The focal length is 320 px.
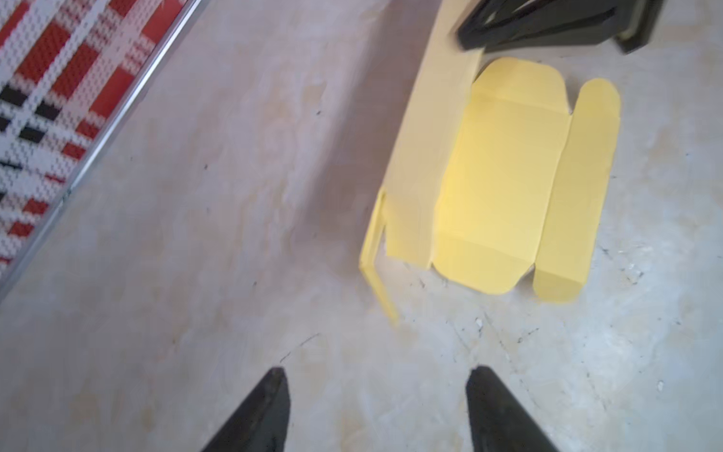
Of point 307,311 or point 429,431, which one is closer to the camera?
point 429,431

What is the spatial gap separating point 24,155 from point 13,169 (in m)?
0.02

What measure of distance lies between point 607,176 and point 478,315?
0.16 m

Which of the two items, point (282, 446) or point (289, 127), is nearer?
point (282, 446)

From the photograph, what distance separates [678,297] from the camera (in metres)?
0.26

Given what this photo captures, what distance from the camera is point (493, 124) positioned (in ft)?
0.95

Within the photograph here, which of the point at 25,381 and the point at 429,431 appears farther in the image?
the point at 25,381

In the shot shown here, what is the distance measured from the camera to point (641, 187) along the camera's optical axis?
0.901ft

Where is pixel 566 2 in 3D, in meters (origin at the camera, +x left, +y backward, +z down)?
(-0.106, -0.155, -0.108)

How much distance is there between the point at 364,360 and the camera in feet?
1.00

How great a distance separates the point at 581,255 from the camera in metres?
0.26

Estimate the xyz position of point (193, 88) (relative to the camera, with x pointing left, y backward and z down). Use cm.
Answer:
(20.3, -39.3, -15.8)

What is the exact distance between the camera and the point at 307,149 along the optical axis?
34.8 cm

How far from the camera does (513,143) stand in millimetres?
282

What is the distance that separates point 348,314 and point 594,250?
0.23 m

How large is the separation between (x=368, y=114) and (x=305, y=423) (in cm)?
28.6

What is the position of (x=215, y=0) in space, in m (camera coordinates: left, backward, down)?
(0.187, -0.407, -0.273)

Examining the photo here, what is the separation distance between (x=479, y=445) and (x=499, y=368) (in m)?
0.22

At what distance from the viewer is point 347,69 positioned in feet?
1.16

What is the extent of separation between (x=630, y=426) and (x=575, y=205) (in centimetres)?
16.7

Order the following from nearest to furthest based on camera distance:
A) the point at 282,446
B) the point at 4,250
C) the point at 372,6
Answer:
the point at 282,446 → the point at 372,6 → the point at 4,250

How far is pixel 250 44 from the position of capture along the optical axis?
385 mm

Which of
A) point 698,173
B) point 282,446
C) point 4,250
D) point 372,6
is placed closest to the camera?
point 282,446
